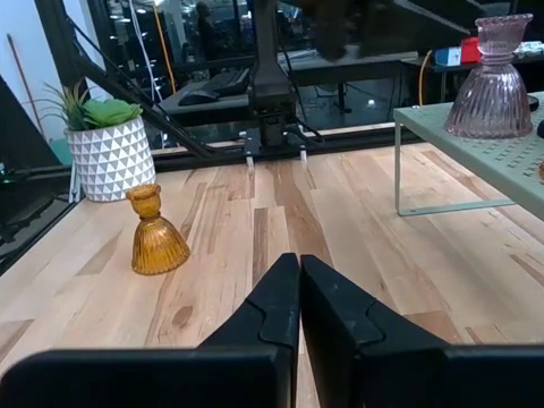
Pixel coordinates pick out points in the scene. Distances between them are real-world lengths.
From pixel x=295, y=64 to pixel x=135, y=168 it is 63.4 cm.
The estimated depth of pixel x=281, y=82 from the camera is 67.8 cm.
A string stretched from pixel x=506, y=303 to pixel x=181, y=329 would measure 29.5 cm.
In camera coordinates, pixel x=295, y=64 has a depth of 108.8 cm.
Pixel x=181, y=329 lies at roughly 34.0 cm from the camera.
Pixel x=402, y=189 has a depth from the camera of 56.4 cm.
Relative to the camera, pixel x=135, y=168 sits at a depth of 66.1 cm.
